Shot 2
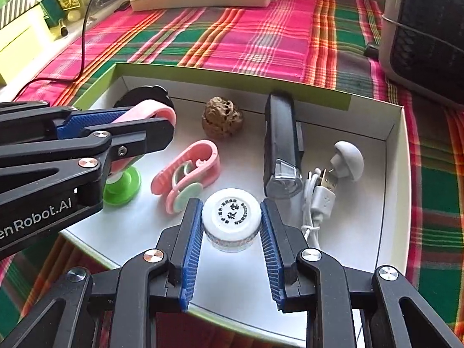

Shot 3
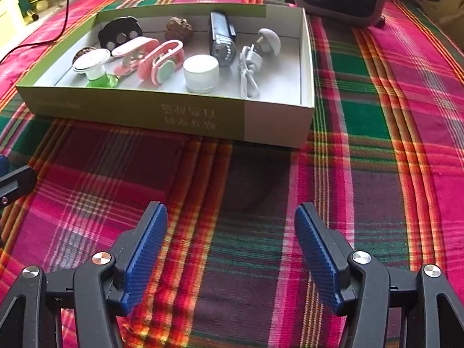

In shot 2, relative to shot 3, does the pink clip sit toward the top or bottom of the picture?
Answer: bottom
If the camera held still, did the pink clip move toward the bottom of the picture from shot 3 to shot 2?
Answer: yes
